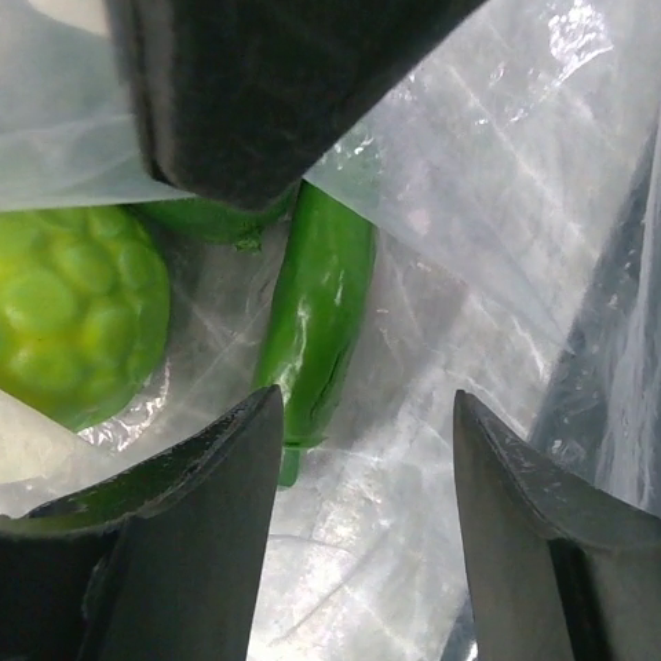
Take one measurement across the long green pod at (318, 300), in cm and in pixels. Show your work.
True span: about 7.5 cm
Edge pixels: (283, 444), (343, 205)
Apparent span = sqrt((343 - 283)^2 + (444 - 205)^2) = 246 px
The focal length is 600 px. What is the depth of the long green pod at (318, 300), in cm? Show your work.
Depth = focal length * true span / apparent span = 600 * 7.5 / 246 = 18.3 cm
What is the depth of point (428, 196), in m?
0.215
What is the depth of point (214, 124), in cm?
4.4
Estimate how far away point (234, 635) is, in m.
0.103
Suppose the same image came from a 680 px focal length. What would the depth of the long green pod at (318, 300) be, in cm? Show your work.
Depth = focal length * true span / apparent span = 680 * 7.5 / 246 = 20.7 cm
